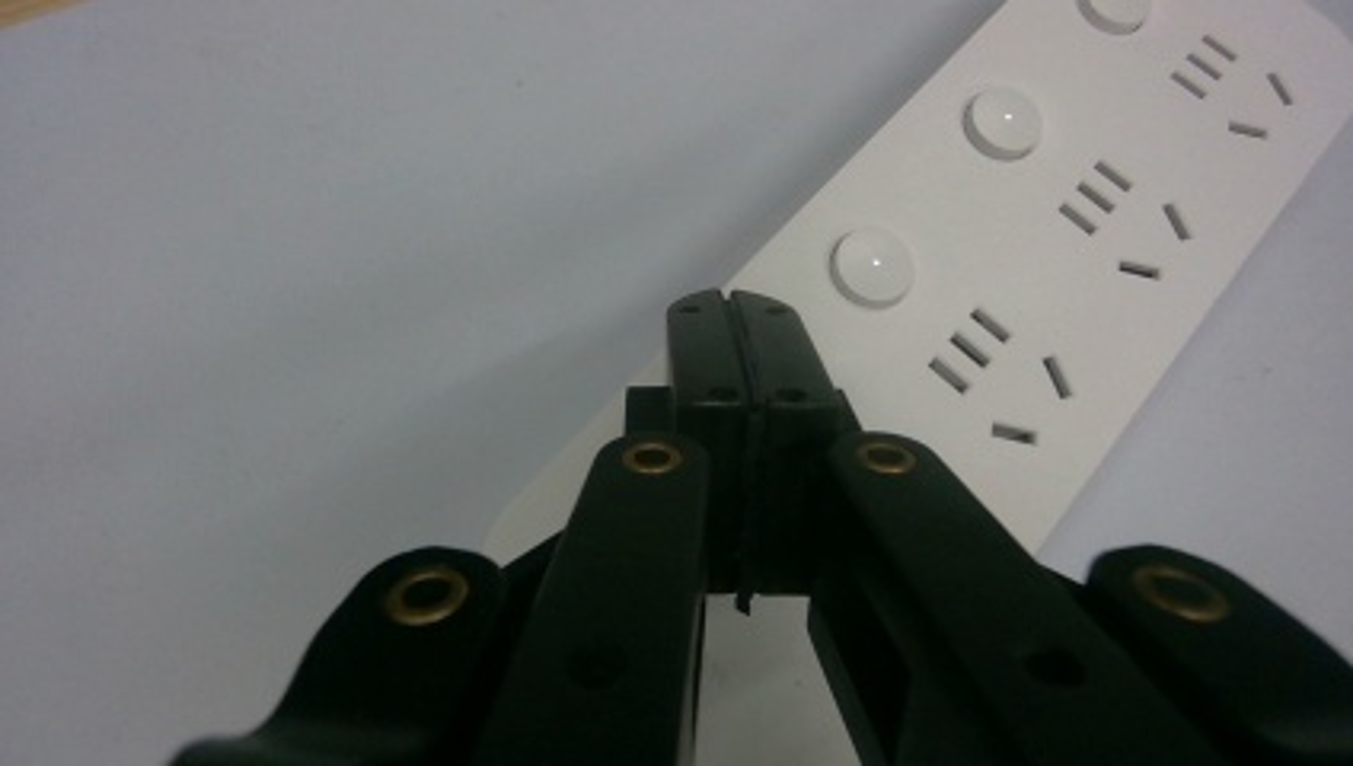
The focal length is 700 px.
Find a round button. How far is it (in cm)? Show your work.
Pixel: (872, 269)
Edges: (831, 269), (911, 269)
Apparent size = 911 - 831 = 80 px
Physical size ~ 1.5 cm
Distance from the camera = focal length * physical size / apparent size = 700 * 1.5 / 80 = 13.1 cm
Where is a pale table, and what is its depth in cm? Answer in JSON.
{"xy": [320, 240], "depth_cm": 15.0}
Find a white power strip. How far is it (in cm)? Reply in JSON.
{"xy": [1102, 240], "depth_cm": 12.8}
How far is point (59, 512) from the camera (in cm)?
13.1
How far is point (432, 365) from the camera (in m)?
0.144
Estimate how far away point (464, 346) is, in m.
0.145
